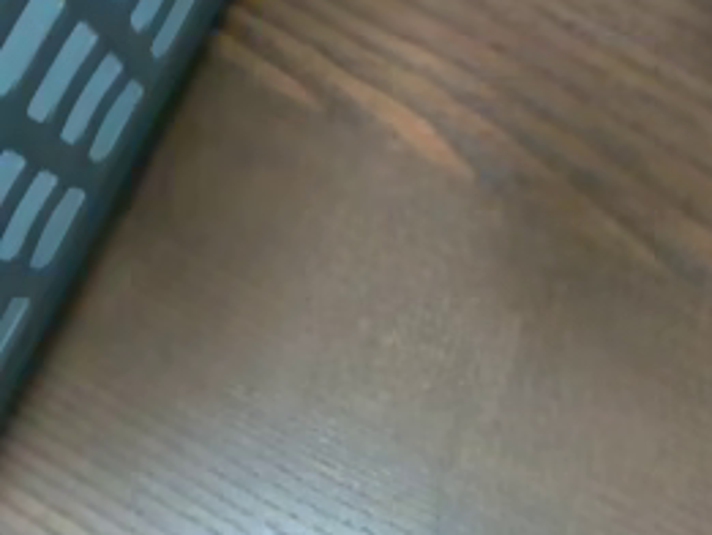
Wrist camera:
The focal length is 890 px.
* **range to point <707, 36> (centimeters):** 31.4
* **point <699, 402> distance to camera (centimeters):** 29.5
* **depth reading for point <386, 418> (centimeters):** 31.0
* **range to point <290, 342> (centimeters):** 31.8
* **point <388, 88> range from camera (centimeters):** 32.7
* **range point <699, 402> to point <467, 47> (centimeters):** 15.1
* **point <189, 156> range from camera (centimeters):** 33.3
